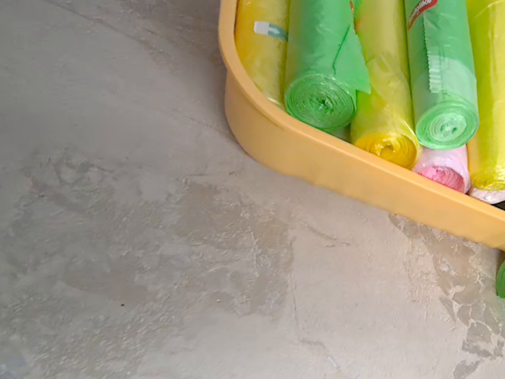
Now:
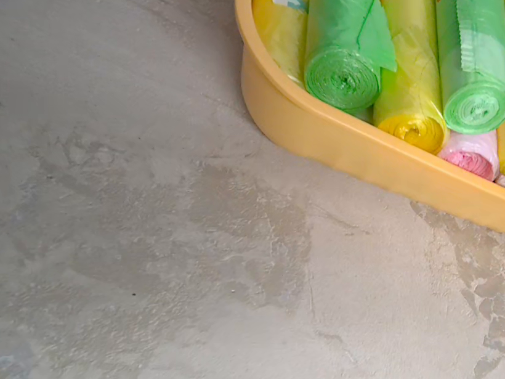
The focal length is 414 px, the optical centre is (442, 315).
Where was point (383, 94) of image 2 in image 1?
[359, 114]
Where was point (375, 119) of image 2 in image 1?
[352, 137]
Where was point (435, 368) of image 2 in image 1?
[415, 371]
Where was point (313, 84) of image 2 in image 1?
[293, 106]
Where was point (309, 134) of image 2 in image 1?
[290, 152]
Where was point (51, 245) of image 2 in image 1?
[43, 259]
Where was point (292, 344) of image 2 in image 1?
[276, 350]
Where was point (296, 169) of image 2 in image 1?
[278, 186]
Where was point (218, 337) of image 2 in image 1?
[204, 344]
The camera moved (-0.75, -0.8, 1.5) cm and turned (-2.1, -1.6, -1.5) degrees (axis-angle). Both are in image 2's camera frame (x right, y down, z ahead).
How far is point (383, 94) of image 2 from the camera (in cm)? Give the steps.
Same point in image 1: (359, 114)
Lens distortion: small, but non-square pixels can throw off triangulation
Estimated depth ≈ 24.7 cm
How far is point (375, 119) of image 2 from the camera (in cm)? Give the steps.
Same point in image 1: (352, 137)
Lens distortion: small, but non-square pixels can throw off triangulation
Estimated depth ≈ 25.3 cm
